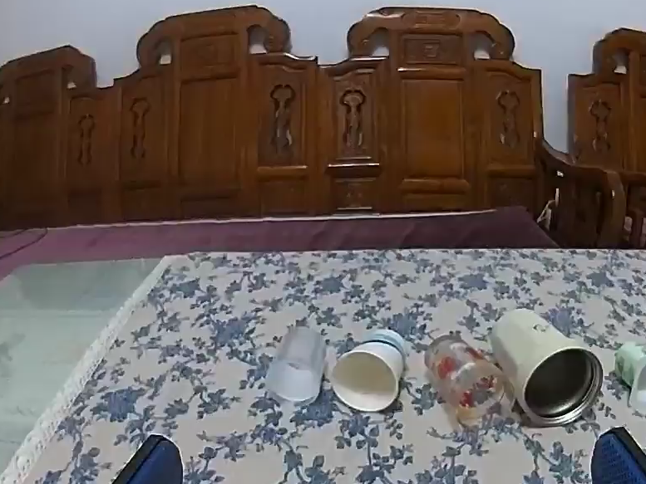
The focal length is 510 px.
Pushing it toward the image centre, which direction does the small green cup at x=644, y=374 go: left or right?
left

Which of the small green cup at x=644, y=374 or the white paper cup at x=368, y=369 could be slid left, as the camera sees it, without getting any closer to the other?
the white paper cup

